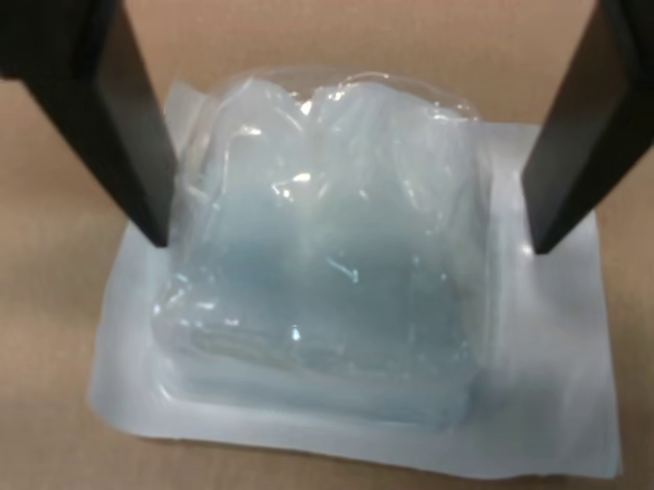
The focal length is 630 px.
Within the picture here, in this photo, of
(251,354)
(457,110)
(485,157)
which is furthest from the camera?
(457,110)

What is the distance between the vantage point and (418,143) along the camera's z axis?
104 millimetres

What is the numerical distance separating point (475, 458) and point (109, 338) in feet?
0.211

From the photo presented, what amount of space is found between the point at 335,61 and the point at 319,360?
81 mm

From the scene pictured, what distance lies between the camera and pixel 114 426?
10.5cm

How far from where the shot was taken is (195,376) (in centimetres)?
9.8

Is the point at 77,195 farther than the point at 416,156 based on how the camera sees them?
Yes

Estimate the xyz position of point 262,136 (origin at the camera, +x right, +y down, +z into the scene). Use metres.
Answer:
(-0.011, -0.017, 0.101)

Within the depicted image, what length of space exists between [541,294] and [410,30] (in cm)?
7.3

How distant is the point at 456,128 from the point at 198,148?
0.142ft

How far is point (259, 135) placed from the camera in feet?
0.332

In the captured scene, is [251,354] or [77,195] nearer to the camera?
[251,354]

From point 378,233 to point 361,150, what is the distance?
0.59 inches

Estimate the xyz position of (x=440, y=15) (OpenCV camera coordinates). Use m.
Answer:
(0.027, -0.055, 0.154)

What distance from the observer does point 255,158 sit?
0.099 meters

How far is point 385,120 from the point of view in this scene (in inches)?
4.12

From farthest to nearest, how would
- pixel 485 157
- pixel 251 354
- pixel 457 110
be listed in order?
pixel 457 110 → pixel 485 157 → pixel 251 354

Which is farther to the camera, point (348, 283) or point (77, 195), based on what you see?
point (77, 195)

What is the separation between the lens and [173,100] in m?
0.133

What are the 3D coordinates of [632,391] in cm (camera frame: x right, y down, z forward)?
(5.2, 2.6, 11.1)

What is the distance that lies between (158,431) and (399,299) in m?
0.045

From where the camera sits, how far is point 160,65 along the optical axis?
0.475 ft

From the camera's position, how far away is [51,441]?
10.5 cm
